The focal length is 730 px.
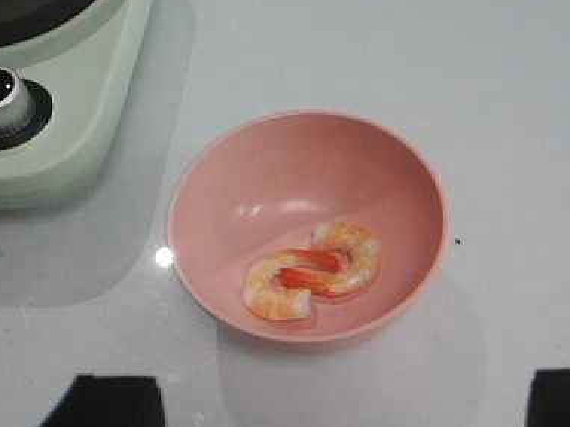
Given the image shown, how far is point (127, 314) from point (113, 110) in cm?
11.3

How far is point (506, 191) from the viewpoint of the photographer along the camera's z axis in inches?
16.86

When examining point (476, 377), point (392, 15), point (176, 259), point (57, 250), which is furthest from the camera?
point (392, 15)

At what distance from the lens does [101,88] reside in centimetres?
41.0

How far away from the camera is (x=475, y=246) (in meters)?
0.41

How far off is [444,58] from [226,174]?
19.3 cm

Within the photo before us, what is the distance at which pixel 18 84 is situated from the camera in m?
0.39

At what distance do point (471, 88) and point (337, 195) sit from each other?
137mm

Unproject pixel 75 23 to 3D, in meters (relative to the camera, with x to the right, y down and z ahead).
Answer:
(-0.120, -0.109, 0.434)

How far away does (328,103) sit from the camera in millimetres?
478

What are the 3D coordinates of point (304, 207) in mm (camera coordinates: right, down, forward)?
(11, -3, 411)

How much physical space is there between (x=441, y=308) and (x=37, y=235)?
9.12 inches

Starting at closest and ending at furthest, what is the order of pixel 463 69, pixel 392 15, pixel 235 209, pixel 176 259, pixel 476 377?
pixel 176 259 → pixel 476 377 → pixel 235 209 → pixel 463 69 → pixel 392 15

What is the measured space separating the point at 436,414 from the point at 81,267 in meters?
0.21

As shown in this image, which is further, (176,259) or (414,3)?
(414,3)

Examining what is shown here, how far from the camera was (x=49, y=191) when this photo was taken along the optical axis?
15.55 inches

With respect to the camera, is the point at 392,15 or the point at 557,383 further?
the point at 392,15

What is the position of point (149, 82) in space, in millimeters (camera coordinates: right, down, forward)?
(-89, -86, 494)

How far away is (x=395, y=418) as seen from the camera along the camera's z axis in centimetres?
35.6

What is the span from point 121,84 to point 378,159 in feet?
0.51

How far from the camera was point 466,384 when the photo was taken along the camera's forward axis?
14.29 inches

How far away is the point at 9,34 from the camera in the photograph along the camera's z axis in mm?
423
